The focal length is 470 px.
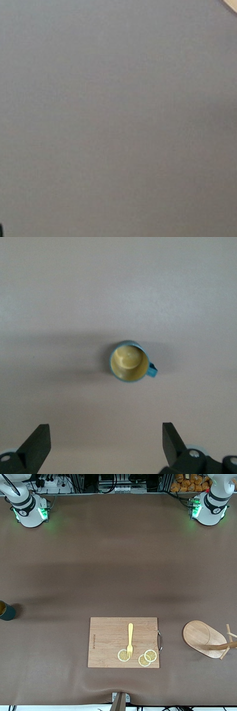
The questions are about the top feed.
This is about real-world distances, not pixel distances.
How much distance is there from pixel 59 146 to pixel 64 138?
0.51 inches

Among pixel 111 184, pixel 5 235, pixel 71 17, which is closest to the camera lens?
pixel 71 17

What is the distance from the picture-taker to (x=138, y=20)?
0.538 meters

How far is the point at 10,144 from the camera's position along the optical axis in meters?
0.605

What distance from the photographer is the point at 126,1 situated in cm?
53.4

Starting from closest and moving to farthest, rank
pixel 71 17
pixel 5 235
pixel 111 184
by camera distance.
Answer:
1. pixel 71 17
2. pixel 111 184
3. pixel 5 235

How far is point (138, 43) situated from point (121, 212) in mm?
220

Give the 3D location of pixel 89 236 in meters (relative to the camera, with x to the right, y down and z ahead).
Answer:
(-0.036, 0.152, 0.628)

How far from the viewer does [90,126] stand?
22.98 inches

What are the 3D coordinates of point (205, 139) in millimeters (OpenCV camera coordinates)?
(107, 25, 568)

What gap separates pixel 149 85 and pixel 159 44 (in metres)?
0.051

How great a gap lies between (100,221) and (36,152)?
0.122 metres

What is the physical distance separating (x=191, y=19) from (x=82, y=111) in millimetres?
174

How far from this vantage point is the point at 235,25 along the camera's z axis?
524 mm

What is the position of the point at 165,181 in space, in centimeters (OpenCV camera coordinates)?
(6.1, 7.8, 59.2)

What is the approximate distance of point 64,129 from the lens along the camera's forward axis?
0.590 metres

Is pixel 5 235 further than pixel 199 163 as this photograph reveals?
Yes

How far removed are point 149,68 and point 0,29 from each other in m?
0.183

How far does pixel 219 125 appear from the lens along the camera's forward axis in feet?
1.840

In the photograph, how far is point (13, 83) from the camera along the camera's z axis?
0.581 metres

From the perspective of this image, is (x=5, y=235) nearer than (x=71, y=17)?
No

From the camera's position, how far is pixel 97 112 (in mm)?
578

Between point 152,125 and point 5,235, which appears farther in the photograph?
point 5,235
